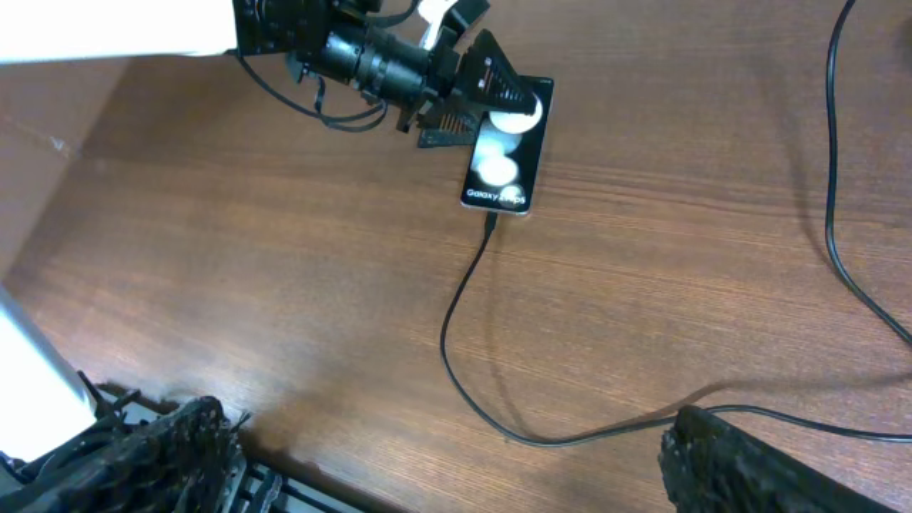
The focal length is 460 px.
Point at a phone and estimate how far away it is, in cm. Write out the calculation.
Position in the image: (499, 187)
Opposite edges: (477, 136), (542, 149)
Apparent size = √((542 - 477)² + (149 - 136)²) = 66 px
Real size ≈ 7.4 cm
Depth = focal length × real size / apparent size = 460 × 7.4 / 66 = 51.6 cm
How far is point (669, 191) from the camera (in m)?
0.419
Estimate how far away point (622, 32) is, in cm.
50.5
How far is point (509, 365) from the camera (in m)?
0.412
